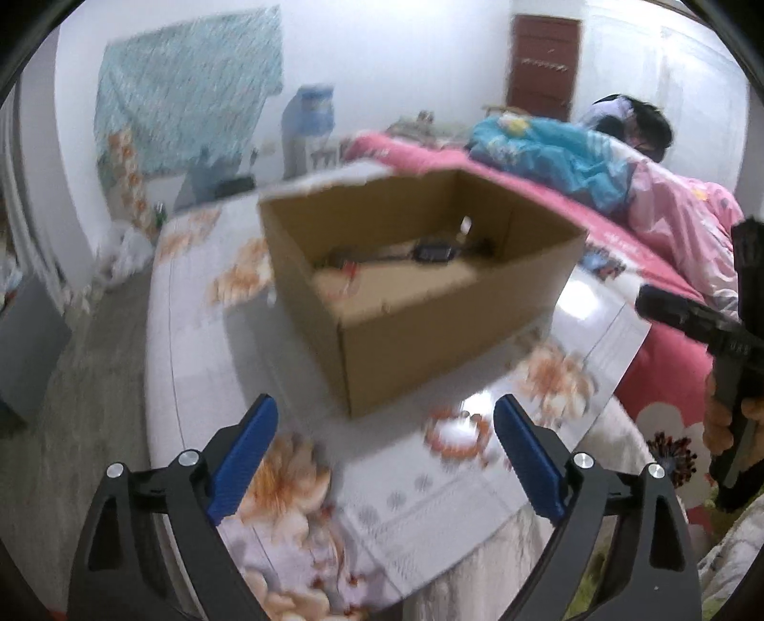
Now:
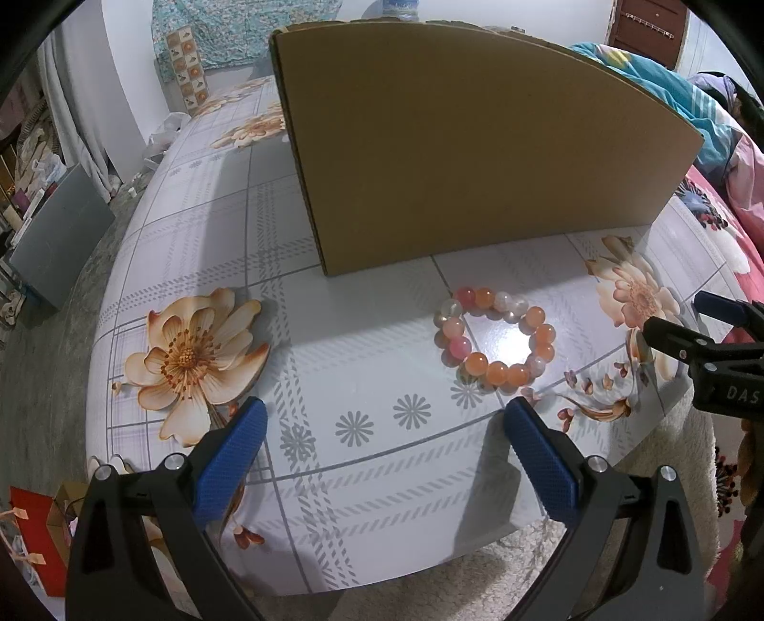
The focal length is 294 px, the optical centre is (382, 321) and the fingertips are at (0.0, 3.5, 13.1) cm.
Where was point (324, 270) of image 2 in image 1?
[349, 417]
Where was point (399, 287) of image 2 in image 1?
[396, 416]
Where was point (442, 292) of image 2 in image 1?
[421, 413]
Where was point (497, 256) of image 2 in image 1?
[447, 381]
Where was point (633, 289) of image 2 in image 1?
[542, 369]
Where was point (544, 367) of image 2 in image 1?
[487, 442]
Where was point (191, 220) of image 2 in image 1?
[223, 383]
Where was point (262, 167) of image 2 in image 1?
[264, 332]
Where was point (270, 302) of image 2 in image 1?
[318, 441]
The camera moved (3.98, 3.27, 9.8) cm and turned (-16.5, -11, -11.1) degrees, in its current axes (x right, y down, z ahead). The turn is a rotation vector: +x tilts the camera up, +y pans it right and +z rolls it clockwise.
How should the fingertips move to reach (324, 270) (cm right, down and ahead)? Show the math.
In image 1: (349, 417)
Lens distortion: small
Without the rotation = (349, 417) rotated by (16.5, 11, 11.1) degrees = (397, 327)
Disparity in x = 397 - 324 = 73 px
Pixels from centre = 397 - 382 = 15 px
Depth = (focal length * move right - pixels from centre * move ahead) / disparity = (294 * 3.98 - 15 * 9.8) / 73 = (1170.12 - 147) / 73 = 1023.12 / 73 = 14.0 cm
Right of the camera = (x - centre x) * depth / focal length = (324 - 382) * 14.0 / 294 = -2.8 cm
Down from the camera = (y - centre y) * depth / focal length = (270 - 321) * 14.0 / 294 = -2.4 cm
From the fingertips = (right, down, depth) - fingertips = (-2.8, -2.4, 14.0) - (0.0, 3.5, 13.1) = (-2.8, -5.9, 0.9) cm
Would closing now pinch that exact spot? no
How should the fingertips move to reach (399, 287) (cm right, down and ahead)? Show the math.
In image 1: (396, 416)
Lens distortion: too large to triangulate
Depth: about 14.4 cm
Right of the camera = (x - centre x) * depth / focal length = (399 - 382) * 14.4 / 294 = 0.8 cm
Down from the camera = (y - centre y) * depth / focal length = (287 - 321) * 14.4 / 294 = -1.7 cm
From the fingertips = (right, down, depth) - fingertips = (0.8, -1.7, 14.4) - (0.0, 3.5, 13.1) = (0.8, -5.2, 1.3) cm
Would closing now pinch that exact spot? no
